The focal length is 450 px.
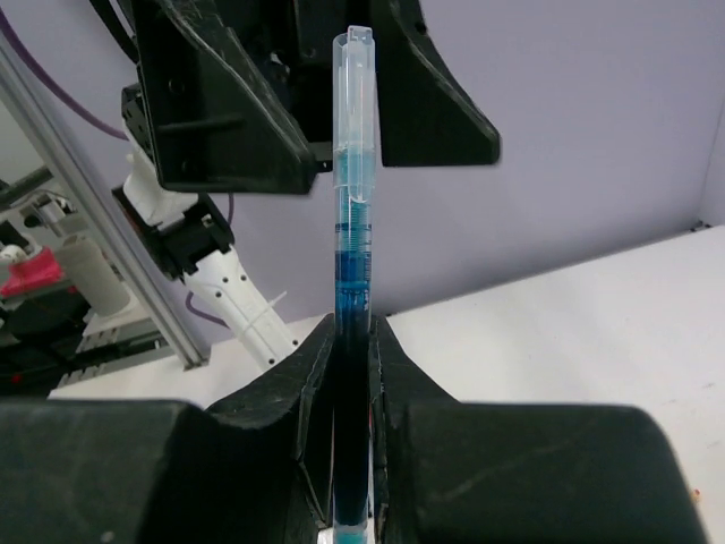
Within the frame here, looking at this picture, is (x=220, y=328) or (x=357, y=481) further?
(x=220, y=328)

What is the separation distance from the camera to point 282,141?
12.3 centimetres

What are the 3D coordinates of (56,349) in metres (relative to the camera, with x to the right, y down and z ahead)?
(-1.090, 0.279, 1.514)

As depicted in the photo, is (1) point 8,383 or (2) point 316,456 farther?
(1) point 8,383

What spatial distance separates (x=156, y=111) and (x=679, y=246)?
885 millimetres

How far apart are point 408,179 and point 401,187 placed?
1.7 centimetres

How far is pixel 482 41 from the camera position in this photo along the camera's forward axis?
0.624 meters

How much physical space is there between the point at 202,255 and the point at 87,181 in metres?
0.257

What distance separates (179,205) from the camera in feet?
1.628

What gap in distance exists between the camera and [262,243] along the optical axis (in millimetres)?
739

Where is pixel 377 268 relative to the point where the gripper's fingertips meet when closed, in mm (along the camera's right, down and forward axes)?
(15, -20, 654)

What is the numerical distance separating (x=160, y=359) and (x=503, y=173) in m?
0.719

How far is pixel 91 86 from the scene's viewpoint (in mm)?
577

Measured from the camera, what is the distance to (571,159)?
75.0 cm

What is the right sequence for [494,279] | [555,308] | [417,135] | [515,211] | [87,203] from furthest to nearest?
[494,279], [515,211], [555,308], [87,203], [417,135]

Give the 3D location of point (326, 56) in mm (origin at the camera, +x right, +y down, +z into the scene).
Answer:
(-21, -100, 208)

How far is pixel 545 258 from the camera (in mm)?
854

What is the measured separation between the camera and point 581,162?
29.76 inches

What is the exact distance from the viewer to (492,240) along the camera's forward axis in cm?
81.2

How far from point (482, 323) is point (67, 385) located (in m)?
0.794

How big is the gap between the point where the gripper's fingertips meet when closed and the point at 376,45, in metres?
0.133

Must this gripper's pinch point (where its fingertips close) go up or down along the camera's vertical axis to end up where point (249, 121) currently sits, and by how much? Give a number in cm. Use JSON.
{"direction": "up", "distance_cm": 6.3}

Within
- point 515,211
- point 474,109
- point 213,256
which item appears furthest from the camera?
point 515,211

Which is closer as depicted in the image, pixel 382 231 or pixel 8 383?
pixel 382 231

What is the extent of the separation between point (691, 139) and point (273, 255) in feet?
2.474

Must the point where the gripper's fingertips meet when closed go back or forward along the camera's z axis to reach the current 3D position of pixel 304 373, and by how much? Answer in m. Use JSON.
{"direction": "back", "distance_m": 0.054}

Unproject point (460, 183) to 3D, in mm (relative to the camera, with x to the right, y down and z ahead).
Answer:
(146, -142, 740)
